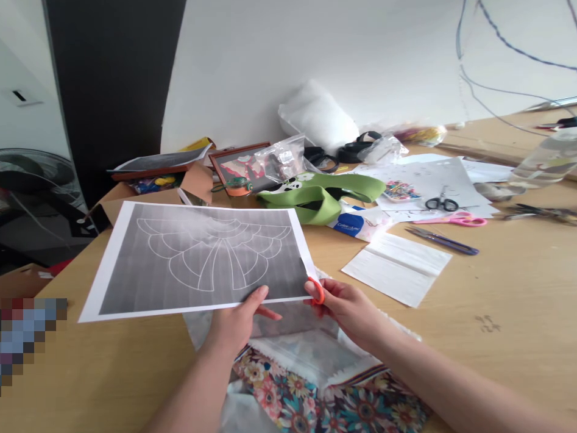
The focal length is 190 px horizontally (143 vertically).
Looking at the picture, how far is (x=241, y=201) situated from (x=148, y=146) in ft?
2.371

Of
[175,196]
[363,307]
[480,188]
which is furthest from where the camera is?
[480,188]

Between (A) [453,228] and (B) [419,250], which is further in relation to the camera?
(A) [453,228]

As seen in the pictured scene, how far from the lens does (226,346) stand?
0.221 meters

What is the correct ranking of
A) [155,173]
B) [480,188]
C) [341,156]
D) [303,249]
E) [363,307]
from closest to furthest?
1. [363,307]
2. [303,249]
3. [155,173]
4. [480,188]
5. [341,156]

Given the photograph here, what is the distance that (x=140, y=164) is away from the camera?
55.4 centimetres

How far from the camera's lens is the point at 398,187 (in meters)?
0.627

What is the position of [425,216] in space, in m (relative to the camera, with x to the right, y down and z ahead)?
(0.327, 0.001, 0.534)

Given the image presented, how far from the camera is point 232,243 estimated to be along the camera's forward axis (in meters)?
0.311

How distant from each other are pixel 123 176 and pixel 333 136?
848mm

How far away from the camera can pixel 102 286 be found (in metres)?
0.177

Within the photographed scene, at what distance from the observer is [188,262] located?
0.256 metres

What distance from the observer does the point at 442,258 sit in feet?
1.384

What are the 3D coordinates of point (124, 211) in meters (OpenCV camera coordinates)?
(-0.245, -0.010, 0.248)

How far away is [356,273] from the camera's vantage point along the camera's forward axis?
0.392m

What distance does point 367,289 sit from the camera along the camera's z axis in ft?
1.197

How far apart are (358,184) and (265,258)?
0.312m

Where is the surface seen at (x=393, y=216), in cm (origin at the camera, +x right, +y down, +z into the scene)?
(25.9, 0.1, 54.0)

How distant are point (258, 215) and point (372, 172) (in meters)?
0.583

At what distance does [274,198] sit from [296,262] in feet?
0.820

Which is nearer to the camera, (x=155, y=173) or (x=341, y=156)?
(x=155, y=173)

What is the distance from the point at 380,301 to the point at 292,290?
159 millimetres

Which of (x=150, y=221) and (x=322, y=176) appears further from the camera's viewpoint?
(x=322, y=176)
